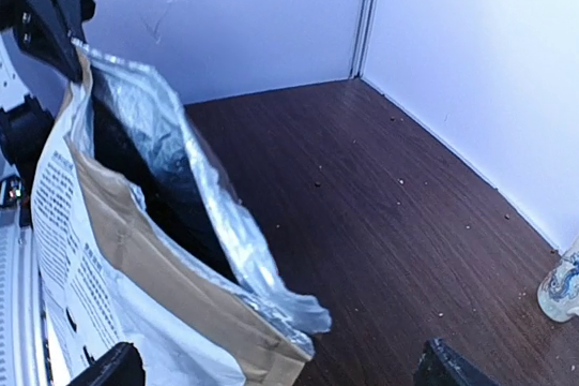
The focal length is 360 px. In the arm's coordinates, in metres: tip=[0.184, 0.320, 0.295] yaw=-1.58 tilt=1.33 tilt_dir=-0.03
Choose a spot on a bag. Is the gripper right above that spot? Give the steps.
Bag: pixel (140, 261)
Where the gripper would land: (279, 365)
Gap right in the picture ≈ -0.042 m
Gap up in the picture ≈ 0.025 m
Picture right, in the arm's axes = (cos(yaw), sin(yaw)) = (cos(-1.58), sin(-1.58)) = (-0.009, -1.000)
Picture up, in the arm's axes = (-sin(yaw), cos(yaw)) = (1.000, -0.009)
Move = gap right × picture right + gap up × picture up = -0.042 × (-0.009, -1.000) + 0.025 × (1.000, -0.009) = (0.025, 0.042) m
Goal = tip + move = (0.184, 0.320) + (0.025, 0.042) = (0.209, 0.362) m
Length of the move = √(0.025² + 0.042²) = 0.049 m
Lined up (within 0.02 m)? 0.049 ≥ 0.02, so no
